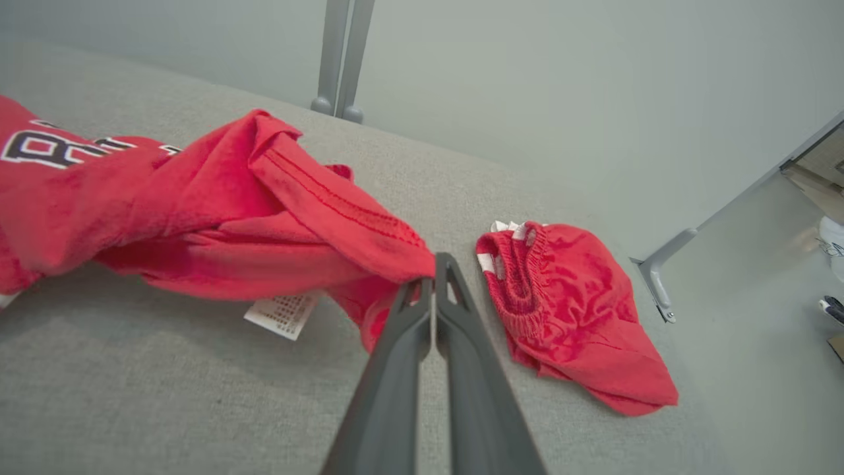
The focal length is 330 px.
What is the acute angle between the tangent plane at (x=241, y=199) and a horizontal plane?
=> 16°
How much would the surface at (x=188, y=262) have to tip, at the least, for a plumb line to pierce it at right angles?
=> 71°
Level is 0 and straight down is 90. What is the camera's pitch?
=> 47°
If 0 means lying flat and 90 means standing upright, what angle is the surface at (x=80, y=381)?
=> 0°
